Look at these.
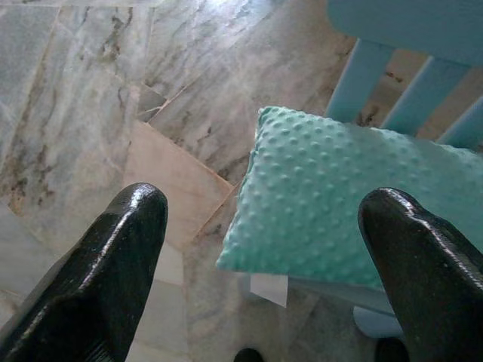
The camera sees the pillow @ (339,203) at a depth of thirty-seven centimetres.
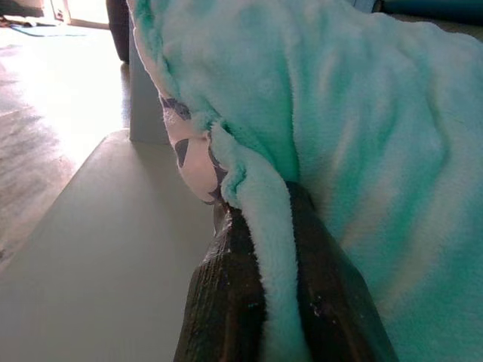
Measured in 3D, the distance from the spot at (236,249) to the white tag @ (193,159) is five centimetres.
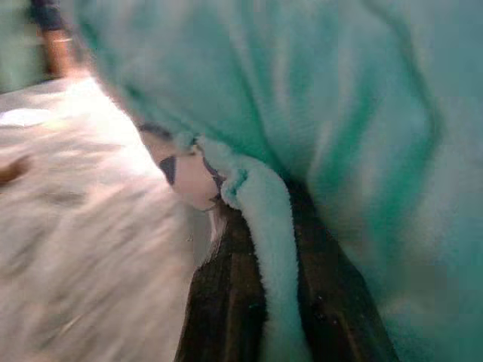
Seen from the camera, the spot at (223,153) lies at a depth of eight centimetres.
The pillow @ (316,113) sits eight centimetres from the camera.
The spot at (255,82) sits eight centimetres from the camera.
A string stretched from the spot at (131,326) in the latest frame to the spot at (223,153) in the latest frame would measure eighty-seven centimetres.
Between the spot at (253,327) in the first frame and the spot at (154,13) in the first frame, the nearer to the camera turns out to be the spot at (253,327) in the first frame.
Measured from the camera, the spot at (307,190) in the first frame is thirty-eight centimetres away.
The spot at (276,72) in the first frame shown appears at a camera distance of ninety-four centimetres.
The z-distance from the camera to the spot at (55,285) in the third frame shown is eighty-six centimetres.
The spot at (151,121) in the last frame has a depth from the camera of eleven centimetres.
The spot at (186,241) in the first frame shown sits seventy-three centimetres from the camera.
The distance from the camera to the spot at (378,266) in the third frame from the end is nine centimetres.
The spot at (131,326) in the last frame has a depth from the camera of eighty centimetres.
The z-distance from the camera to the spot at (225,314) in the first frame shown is sixty-seven centimetres.
